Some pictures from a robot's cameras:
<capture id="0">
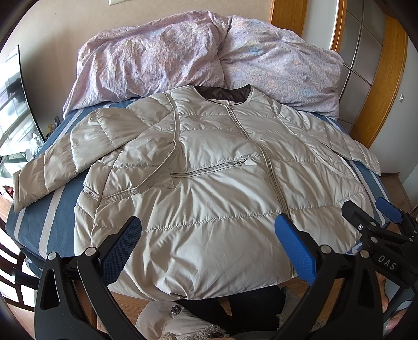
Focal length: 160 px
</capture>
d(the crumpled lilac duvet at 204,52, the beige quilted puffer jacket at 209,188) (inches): 18
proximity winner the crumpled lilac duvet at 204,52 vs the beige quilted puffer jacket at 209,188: beige quilted puffer jacket
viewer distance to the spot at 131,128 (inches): 12
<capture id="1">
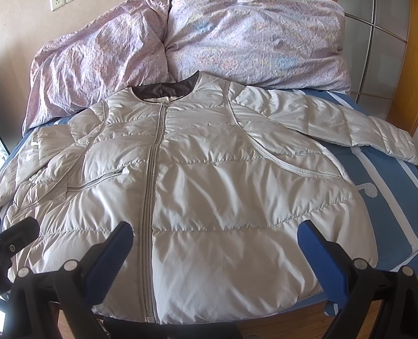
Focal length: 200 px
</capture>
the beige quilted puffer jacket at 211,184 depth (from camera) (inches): 9
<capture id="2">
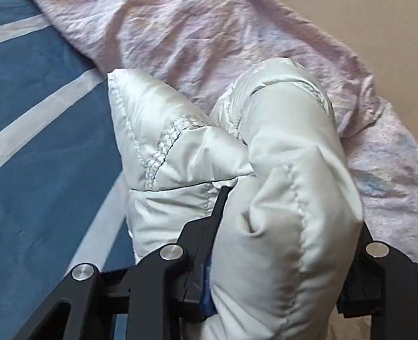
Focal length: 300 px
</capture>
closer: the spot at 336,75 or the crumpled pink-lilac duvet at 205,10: crumpled pink-lilac duvet at 205,10
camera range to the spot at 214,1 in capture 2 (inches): 17
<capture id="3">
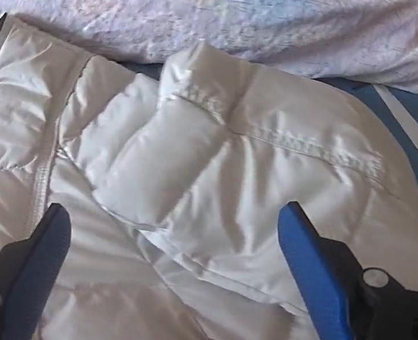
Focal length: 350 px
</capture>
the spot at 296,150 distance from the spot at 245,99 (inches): 2
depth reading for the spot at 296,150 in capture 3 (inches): 8
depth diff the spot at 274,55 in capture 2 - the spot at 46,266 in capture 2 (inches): 9
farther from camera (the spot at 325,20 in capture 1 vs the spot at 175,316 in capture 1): spot at 325,20 in capture 1
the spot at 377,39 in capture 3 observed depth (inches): 13
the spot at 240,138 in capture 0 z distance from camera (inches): 12
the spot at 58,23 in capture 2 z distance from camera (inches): 15
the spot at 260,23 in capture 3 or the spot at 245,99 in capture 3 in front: spot at 245,99 in capture 3
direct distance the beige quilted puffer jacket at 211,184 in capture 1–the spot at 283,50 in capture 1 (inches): 18
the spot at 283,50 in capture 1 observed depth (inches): 18
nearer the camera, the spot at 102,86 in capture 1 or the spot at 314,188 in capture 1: spot at 314,188 in capture 1
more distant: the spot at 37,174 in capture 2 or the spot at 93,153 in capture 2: spot at 93,153 in capture 2
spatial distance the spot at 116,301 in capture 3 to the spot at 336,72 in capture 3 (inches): 12
